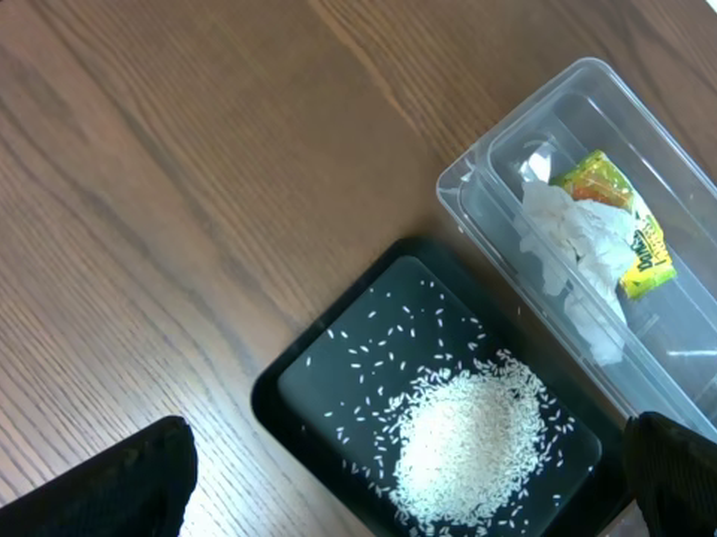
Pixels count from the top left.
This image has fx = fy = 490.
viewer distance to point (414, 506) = 384 millimetres
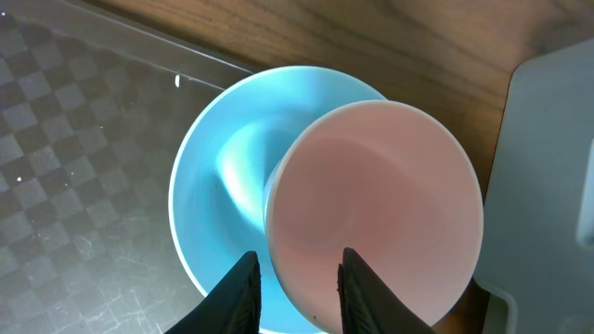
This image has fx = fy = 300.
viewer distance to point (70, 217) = 156 millimetres
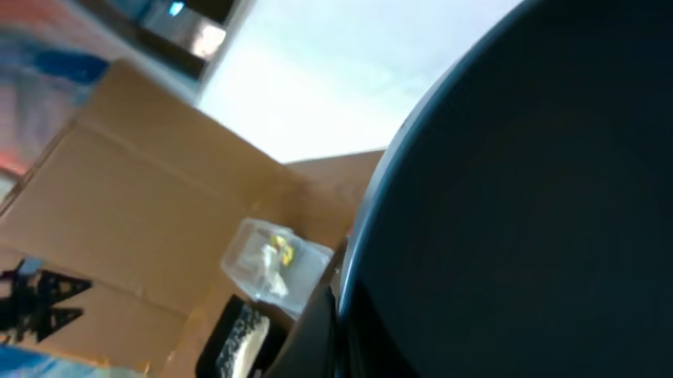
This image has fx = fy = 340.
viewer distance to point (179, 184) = 1116 millimetres
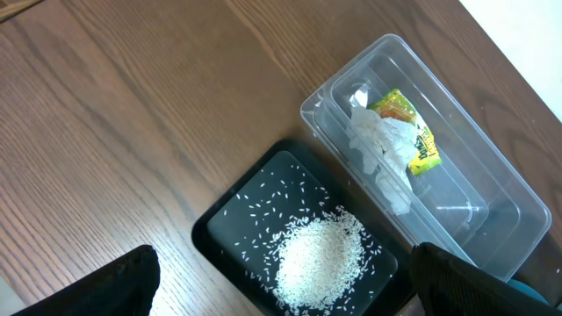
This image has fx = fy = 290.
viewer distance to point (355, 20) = 465 millimetres
